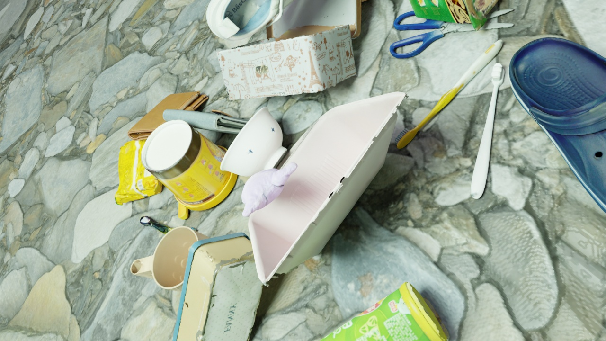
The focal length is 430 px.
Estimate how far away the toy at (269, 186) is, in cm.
53.2
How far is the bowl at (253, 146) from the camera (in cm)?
65.8
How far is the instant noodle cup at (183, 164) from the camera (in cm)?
69.3
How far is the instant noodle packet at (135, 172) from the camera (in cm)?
82.4
